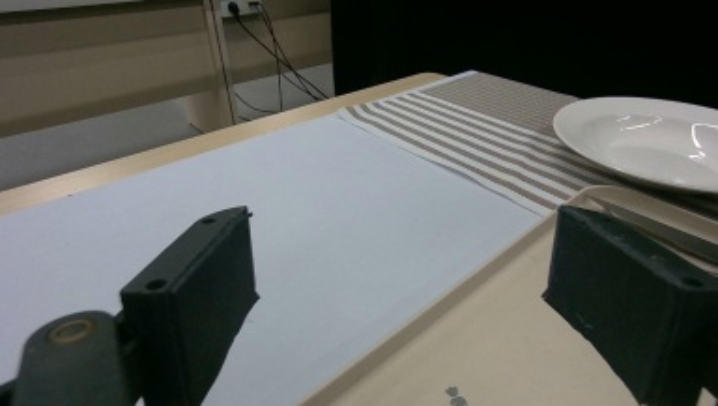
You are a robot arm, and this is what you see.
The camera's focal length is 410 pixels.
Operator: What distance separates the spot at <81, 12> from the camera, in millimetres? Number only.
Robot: 1328
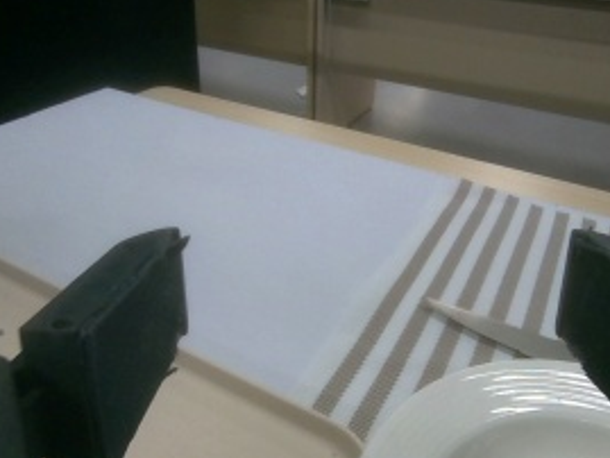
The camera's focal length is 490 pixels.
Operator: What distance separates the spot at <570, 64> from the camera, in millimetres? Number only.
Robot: 1493
